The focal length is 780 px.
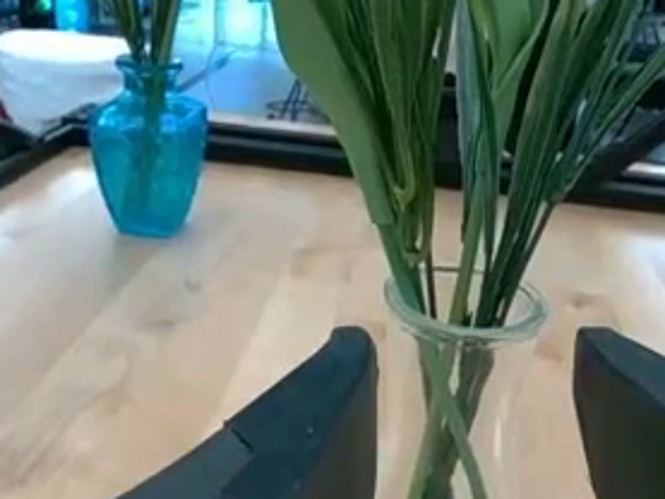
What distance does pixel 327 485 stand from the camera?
7.1 centimetres

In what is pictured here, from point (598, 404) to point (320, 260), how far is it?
488mm

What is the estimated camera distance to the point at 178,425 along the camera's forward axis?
1.276 feet

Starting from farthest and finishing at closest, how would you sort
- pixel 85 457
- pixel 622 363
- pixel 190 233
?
pixel 190 233 > pixel 85 457 > pixel 622 363

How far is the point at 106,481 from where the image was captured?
351 millimetres

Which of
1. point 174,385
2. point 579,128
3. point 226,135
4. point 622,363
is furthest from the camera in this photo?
point 226,135

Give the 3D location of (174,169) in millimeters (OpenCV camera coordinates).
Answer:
(-115, -59, 585)

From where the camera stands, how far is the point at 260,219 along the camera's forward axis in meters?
0.64

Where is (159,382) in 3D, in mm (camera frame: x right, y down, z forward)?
(-90, 70, 423)

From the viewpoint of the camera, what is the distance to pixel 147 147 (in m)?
0.57

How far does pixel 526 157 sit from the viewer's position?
204mm

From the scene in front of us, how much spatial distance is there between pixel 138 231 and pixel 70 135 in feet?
0.77

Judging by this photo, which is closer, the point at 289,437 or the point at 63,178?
the point at 289,437

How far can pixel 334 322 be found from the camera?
1.614 ft

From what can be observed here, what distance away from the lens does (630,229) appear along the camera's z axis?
686 mm

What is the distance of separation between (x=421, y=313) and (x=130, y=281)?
0.36 metres

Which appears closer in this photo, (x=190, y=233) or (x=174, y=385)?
(x=174, y=385)

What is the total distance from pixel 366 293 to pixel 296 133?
1.063 feet

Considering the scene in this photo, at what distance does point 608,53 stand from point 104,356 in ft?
1.09

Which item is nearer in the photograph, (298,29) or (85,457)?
(298,29)

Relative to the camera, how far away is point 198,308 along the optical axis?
1.648ft

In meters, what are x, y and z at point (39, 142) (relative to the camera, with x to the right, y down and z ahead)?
(-0.264, -0.097, 0.733)

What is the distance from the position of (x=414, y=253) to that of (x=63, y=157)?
62.8 centimetres
